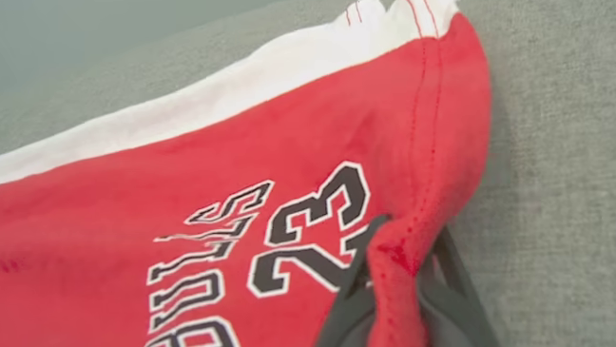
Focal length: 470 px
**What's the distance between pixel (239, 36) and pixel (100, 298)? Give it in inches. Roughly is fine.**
7

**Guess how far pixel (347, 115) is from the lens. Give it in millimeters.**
143

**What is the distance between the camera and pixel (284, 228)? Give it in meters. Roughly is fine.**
0.13

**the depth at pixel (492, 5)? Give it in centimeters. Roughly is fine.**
18

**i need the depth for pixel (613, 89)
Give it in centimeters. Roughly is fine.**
12

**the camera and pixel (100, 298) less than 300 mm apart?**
Yes.

